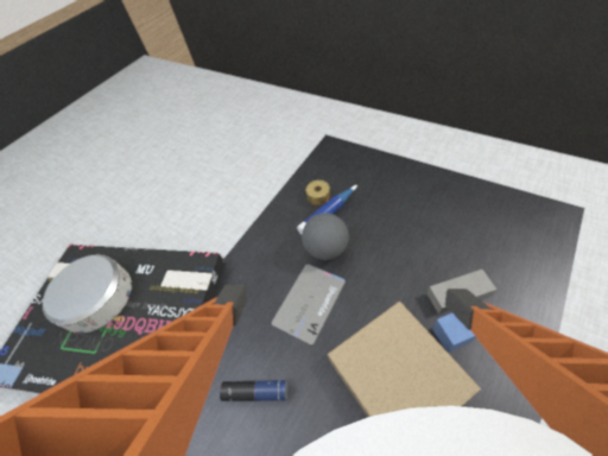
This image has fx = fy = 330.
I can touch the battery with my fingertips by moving 67 millimeters left, 164 millimeters down and 150 millimeters forward.
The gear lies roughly 332 millimeters from the fingertips.
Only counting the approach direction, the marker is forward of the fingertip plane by 311 millimeters.
